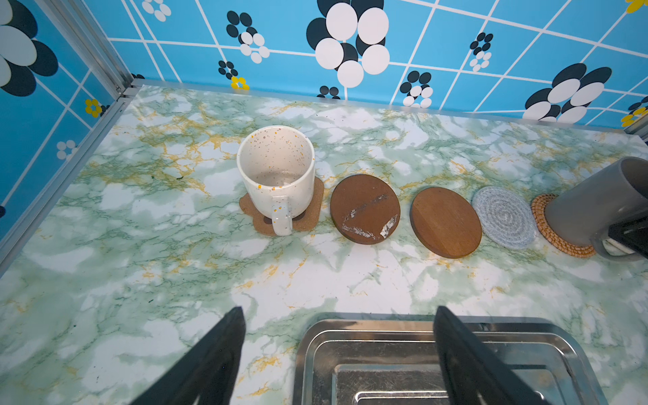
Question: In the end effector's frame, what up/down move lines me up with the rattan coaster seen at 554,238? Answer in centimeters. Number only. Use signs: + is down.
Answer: 14.3

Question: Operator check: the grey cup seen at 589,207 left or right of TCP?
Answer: right

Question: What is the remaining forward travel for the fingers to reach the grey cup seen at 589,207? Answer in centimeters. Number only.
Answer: 20.7

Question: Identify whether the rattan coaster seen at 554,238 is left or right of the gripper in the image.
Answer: right

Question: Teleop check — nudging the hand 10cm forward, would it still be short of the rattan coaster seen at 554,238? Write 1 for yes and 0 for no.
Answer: 1

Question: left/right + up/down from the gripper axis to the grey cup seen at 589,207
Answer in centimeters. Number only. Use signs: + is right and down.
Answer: [35.5, 7.9]

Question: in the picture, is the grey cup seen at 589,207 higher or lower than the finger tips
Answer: higher

